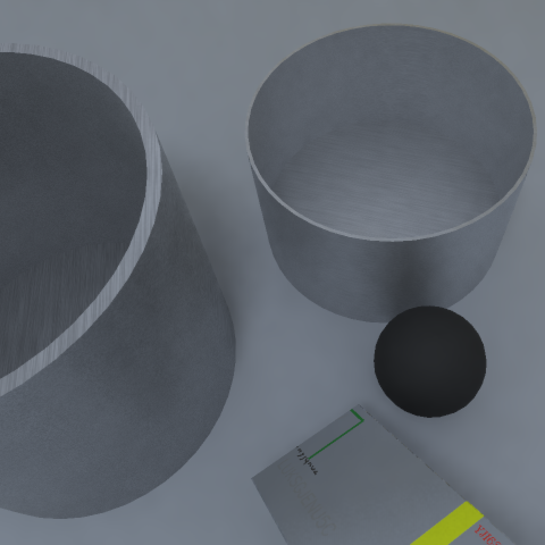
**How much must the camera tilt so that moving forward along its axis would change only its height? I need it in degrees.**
31

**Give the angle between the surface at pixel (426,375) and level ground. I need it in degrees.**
37

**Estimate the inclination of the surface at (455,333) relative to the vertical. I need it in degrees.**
66

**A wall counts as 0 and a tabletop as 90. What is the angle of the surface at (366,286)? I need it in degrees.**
0

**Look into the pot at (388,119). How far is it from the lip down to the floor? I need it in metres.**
0.058

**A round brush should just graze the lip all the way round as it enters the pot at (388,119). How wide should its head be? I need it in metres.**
0.110

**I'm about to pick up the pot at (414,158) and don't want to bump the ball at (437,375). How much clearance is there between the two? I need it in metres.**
0.006

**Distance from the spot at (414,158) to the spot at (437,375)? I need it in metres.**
0.128

